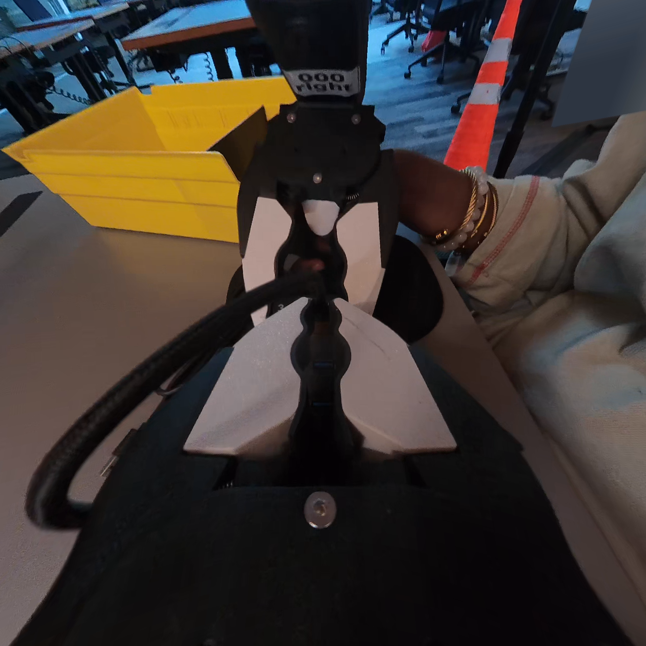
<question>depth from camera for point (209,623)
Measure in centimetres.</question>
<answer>3.8 cm</answer>
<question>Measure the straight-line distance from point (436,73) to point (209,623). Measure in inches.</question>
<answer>154.7 in</answer>
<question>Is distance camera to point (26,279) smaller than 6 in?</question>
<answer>No</answer>
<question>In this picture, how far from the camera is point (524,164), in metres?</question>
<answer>1.656 m</answer>
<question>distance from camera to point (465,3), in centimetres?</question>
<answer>220.3 cm</answer>
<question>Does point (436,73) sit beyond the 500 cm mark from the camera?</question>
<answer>No</answer>
